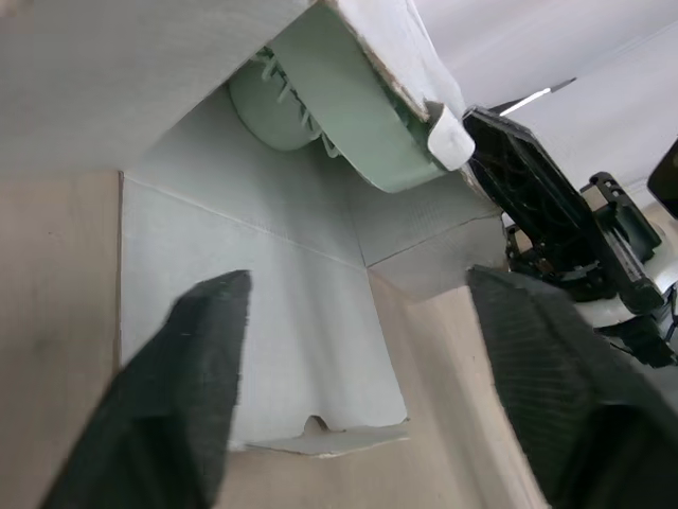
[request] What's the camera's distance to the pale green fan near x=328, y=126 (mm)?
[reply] About 140 millimeters.
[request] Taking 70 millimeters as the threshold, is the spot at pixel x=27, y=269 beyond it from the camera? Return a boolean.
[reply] True
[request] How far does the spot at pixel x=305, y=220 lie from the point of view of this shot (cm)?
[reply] Approximately 20.7 centimeters.
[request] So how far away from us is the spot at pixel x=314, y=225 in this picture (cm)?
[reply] The depth is 21.1 centimeters.
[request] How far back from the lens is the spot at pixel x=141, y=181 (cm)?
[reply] 13.1 centimeters or so.
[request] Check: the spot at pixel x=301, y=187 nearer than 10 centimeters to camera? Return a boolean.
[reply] False
